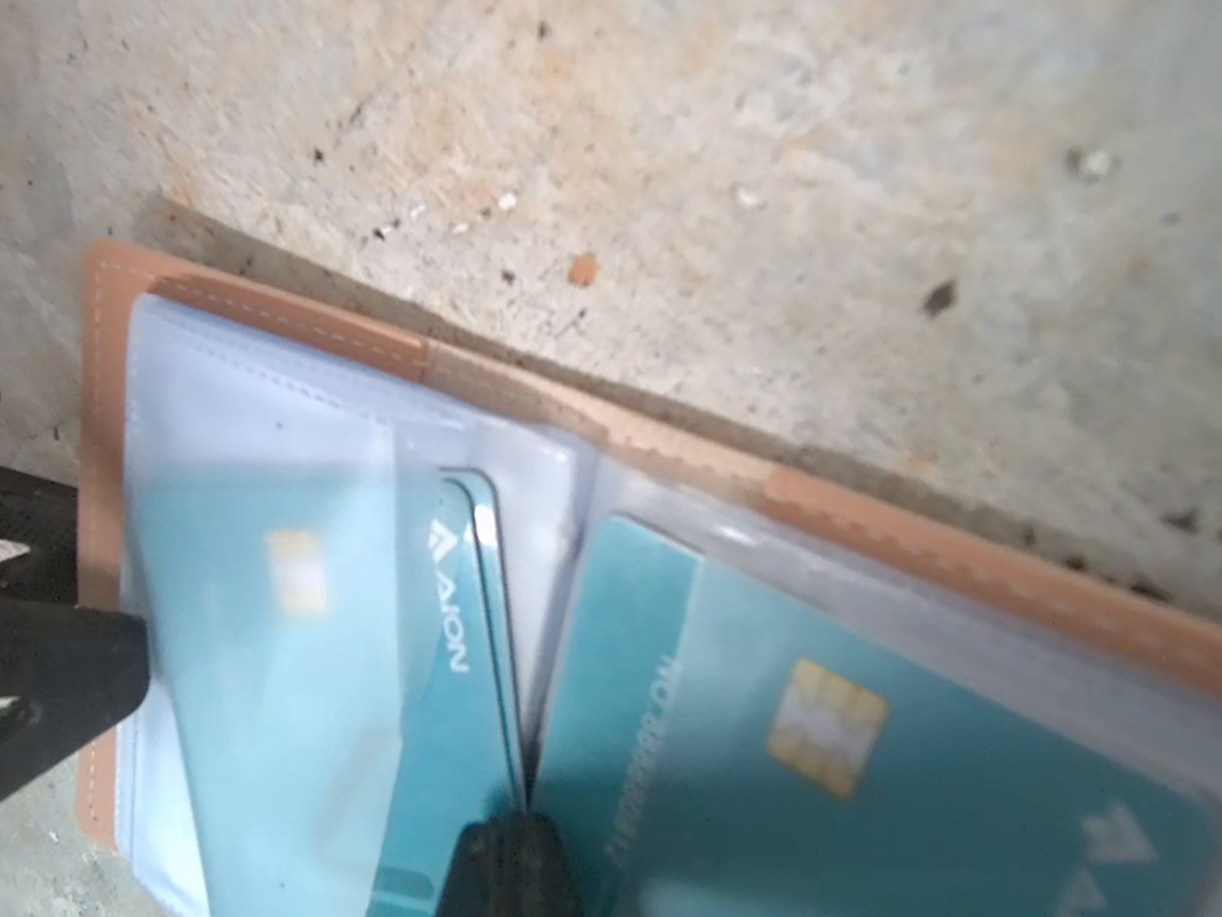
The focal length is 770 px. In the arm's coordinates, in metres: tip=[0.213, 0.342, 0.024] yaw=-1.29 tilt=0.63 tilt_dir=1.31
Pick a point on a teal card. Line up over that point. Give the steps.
Teal card: at (445, 708)
Spot straight below the gripper: (539, 820)
Error right in the picture ~ -0.009 m
Error up in the picture ~ 0.016 m
Picture right, in the arm's axes = (cos(yaw), sin(yaw)) = (cos(-1.29), sin(-1.29)) = (0.277, -0.961)
Picture up, in the arm's axes = (-sin(yaw), cos(yaw)) = (0.961, 0.277)
Move = error right * picture right + error up * picture up = -0.009 * (0.277, -0.961) + 0.016 * (0.961, 0.277) = (0.013, 0.013) m
Goal = tip + move = (0.213, 0.342) + (0.013, 0.013) = (0.226, 0.355) m
Length of the move = sqrt(0.013**2 + 0.013**2) = 0.018 m
Lined up to begin with (within 0.02 m)? 0.018 < 0.02, so yes
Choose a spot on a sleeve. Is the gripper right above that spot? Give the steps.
Sleeve: at (254, 421)
Spot straight below the gripper: (539, 820)
Error right in the picture ~ -0.041 m
Error up in the picture ~ 0.048 m
Picture right, in the arm's axes = (cos(yaw), sin(yaw)) = (cos(-1.29), sin(-1.29)) = (0.277, -0.961)
Picture up, in the arm's axes = (-sin(yaw), cos(yaw)) = (0.961, 0.277)
Move = error right * picture right + error up * picture up = -0.041 * (0.277, -0.961) + 0.048 * (0.961, 0.277) = (0.035, 0.053) m
Goal = tip + move = (0.213, 0.342) + (0.035, 0.053) = (0.248, 0.395) m
Length of the move = sqrt(0.035**2 + 0.053**2) = 0.064 m
Lined up (within 0.02 m)? 0.064 >= 0.02, so no
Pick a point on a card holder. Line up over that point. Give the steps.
Card holder: at (992, 564)
Spot straight below the gripper: (539, 820)
Error right in the picture ~ 0.048 m
Error up in the picture ~ 0.042 m
Picture right, in the arm's axes = (cos(yaw), sin(yaw)) = (cos(-1.29), sin(-1.29)) = (0.277, -0.961)
Picture up, in the arm's axes = (-sin(yaw), cos(yaw)) = (0.961, 0.277)
Move = error right * picture right + error up * picture up = 0.048 * (0.277, -0.961) + 0.042 * (0.961, 0.277) = (0.054, -0.034) m
Goal = tip + move = (0.213, 0.342) + (0.054, -0.034) = (0.267, 0.308) m
Length of the move = sqrt(0.054**2 + (-0.034)**2) = 0.064 m
Lined up to begin with (within 0.02 m)? 0.064 >= 0.02, so no
